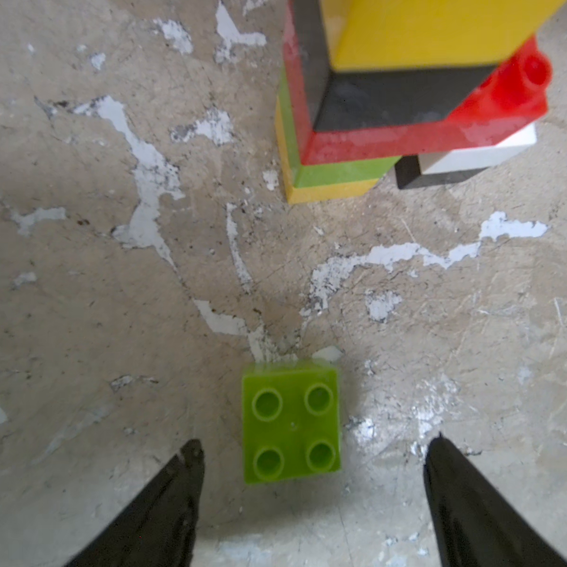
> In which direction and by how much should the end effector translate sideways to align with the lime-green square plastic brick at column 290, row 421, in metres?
The horizontal offset in the image from the tool tip to the lime-green square plastic brick at column 290, row 421 is 0.010 metres to the left.
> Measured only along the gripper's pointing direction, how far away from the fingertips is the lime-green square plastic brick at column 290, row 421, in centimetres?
Measured along the approach axis, the fingertips are short of the lime-green square plastic brick at column 290, row 421 by 0.9 centimetres.
